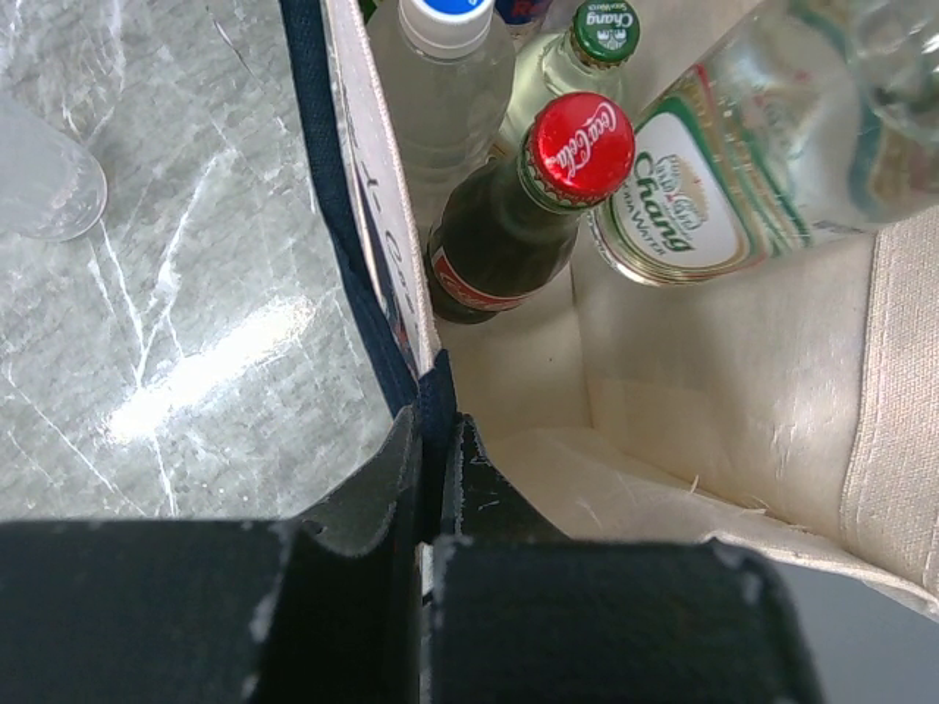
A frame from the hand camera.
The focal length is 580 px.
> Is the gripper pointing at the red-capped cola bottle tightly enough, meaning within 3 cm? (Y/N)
Y
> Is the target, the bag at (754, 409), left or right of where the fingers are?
Right, I think.
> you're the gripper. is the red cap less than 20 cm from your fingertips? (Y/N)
Y
